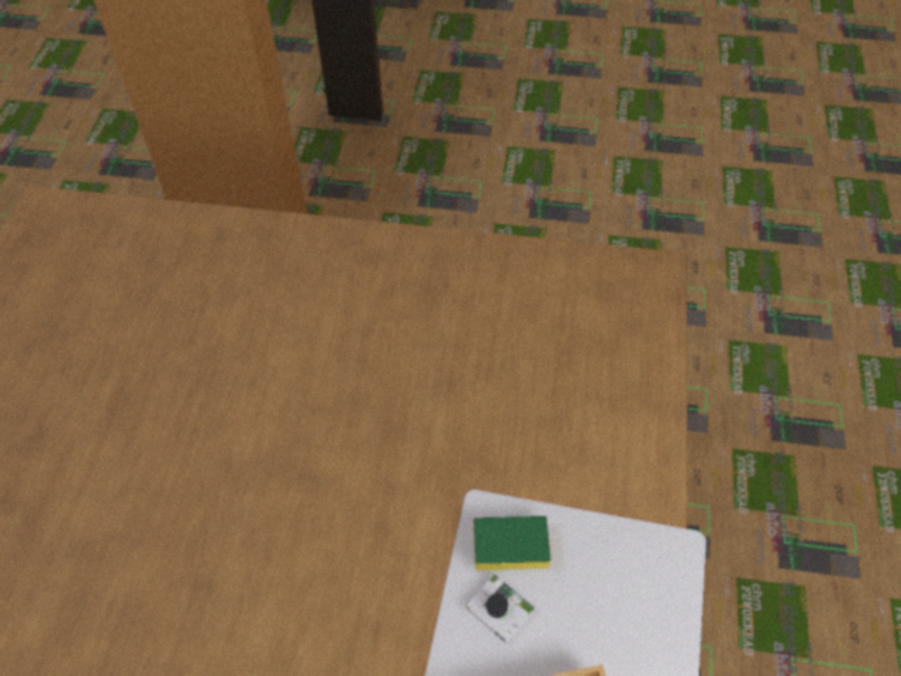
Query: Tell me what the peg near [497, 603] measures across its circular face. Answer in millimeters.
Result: 27
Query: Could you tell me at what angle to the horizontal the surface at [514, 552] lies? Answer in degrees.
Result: 0
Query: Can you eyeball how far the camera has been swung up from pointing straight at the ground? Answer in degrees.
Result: 36
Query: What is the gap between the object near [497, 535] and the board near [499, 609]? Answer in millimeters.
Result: 8
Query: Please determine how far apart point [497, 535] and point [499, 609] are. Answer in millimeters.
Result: 92
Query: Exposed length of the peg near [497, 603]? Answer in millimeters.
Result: 12
